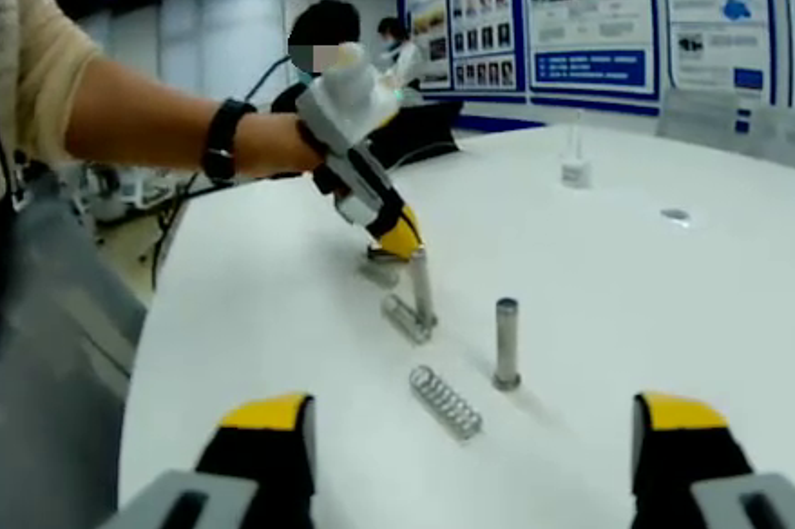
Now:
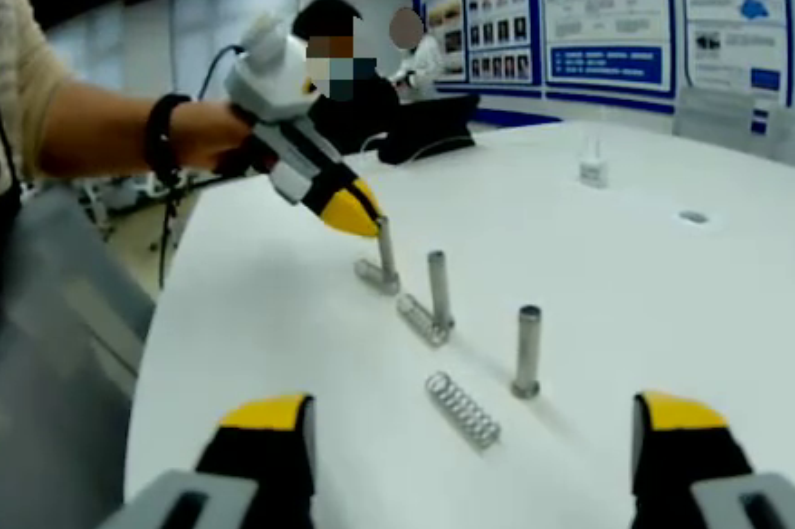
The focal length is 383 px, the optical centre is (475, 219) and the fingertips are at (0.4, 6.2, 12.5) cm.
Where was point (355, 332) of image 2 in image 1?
[344, 331]
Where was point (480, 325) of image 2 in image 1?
[463, 320]
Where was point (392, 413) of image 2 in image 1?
[379, 408]
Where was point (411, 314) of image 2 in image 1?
[396, 312]
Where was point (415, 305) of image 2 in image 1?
[399, 304]
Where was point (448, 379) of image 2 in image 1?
[430, 372]
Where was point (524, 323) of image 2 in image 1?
[501, 315]
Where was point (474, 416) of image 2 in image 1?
[456, 408]
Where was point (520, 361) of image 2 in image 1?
[500, 353]
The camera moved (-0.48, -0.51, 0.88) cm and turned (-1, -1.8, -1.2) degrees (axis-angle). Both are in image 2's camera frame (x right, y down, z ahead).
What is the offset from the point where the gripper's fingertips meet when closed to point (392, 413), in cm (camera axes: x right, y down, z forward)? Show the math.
In image 1: (379, 408)
Lens distortion: too large to triangulate
Depth by eye ≈ 18.8 cm
Right of the camera ≈ -4.6 cm
Down from the camera ≈ 10.7 cm
Offset = (right, down, depth) - fingertips = (-4.6, 10.7, 18.8) - (0.4, 6.2, 12.5) = (-5.0, 4.5, 6.3) cm
If I closed now, would that point be between the fingertips? no
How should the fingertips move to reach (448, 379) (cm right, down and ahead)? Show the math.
In image 1: (430, 372)
Lens distortion: small
With the camera's turn undone = (430, 372) rotated by (1, 1.8, 1.2) degrees = (439, 363)
Disparity in y = 363 - 379 = -16 px
Pixels from centre = 363 - 219 = 144 px
Depth = (focal length × move down - pixels from centre × move ahead) / disparity = (383 × (-0.51) - 144 × 0.88) / (-16) = (-195.33 - 126.72) / (-16) = -322.05 / (-16) = 20.1 cm
Right of the camera ≈ -1.5 cm
Down from the camera ≈ 9.0 cm
Offset = (right, down, depth) - fingertips = (-1.5, 9.0, 20.1) - (0.4, 6.2, 12.5) = (-1.9, 2.8, 7.6) cm
If I closed now, would that point be between the fingertips? no
